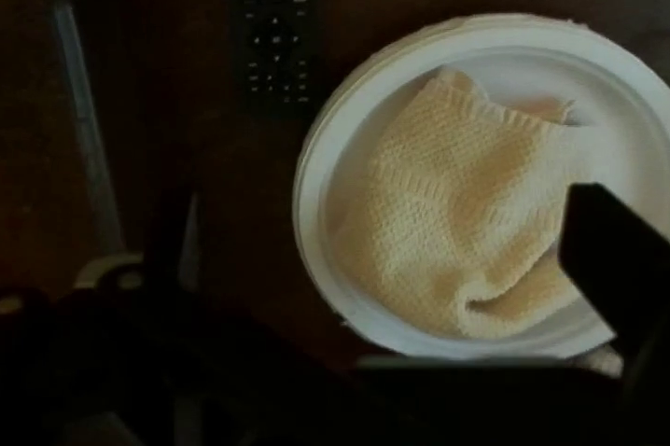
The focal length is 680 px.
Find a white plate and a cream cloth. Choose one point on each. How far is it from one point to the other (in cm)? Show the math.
White plate: pixel (535, 59), depth ≈ 42.3 cm
Cream cloth: pixel (448, 234), depth ≈ 43.8 cm
Gap in the image plane ≈ 12.1 cm
Depth gap = 43.8 − 42.3 = 1.5 cm
Total distance = √(gap in the image plane² + depth gap²) = √(12.1² + 1.5²) = 12.2 cm
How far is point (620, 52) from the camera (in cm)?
40.7
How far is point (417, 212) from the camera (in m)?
0.436
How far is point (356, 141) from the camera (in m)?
0.449
